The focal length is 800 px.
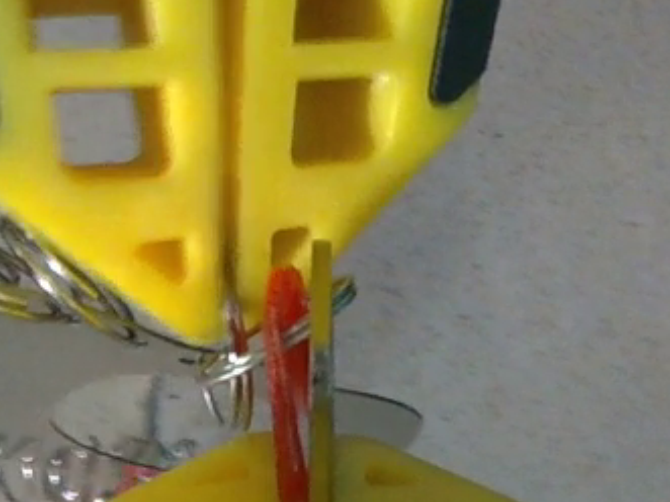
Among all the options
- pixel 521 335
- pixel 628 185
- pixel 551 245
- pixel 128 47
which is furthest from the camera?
pixel 628 185

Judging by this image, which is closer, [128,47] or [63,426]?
[128,47]

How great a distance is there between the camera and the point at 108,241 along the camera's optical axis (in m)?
0.075

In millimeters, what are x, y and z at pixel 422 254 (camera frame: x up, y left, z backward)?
(-1, -41, -378)

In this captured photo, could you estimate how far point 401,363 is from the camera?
1.163 ft

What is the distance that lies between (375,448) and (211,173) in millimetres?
35

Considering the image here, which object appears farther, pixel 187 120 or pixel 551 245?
pixel 551 245

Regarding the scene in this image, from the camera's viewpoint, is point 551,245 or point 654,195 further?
point 654,195

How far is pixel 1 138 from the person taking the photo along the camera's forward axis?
66 millimetres

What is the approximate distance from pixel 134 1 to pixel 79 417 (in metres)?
0.239

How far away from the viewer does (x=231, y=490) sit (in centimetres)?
7.8

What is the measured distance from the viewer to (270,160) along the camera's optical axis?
7.7 centimetres

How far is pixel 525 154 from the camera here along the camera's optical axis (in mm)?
433

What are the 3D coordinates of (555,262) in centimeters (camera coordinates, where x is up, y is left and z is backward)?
(-0.5, -11.4, -42.0)

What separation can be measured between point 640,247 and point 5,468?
350mm

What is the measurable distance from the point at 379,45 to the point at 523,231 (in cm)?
35.2

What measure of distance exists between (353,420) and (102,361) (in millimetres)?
108

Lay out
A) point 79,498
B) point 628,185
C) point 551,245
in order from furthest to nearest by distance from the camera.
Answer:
point 628,185
point 551,245
point 79,498

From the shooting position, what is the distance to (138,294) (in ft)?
0.264

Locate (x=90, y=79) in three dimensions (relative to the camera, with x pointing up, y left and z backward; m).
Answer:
(0.015, 0.021, -0.067)

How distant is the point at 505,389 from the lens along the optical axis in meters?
0.379

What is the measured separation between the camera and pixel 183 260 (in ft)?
0.266
